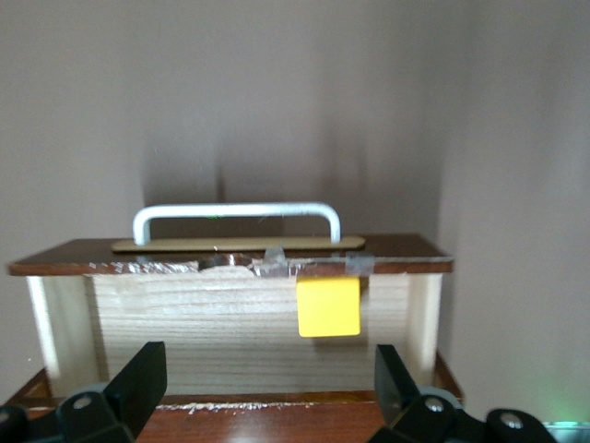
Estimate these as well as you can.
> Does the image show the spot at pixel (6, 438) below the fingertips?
Yes.
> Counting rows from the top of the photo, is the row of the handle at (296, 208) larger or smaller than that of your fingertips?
The row number is smaller for the handle at (296, 208).
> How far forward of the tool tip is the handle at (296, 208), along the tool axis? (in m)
The handle at (296, 208) is 0.123 m ahead.
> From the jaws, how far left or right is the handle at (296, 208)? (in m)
About 0.011 m right, I think.
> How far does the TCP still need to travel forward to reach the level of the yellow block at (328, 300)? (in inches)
Estimated 4.7 in.
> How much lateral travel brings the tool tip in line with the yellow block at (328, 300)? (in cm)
Around 3.7 cm right.
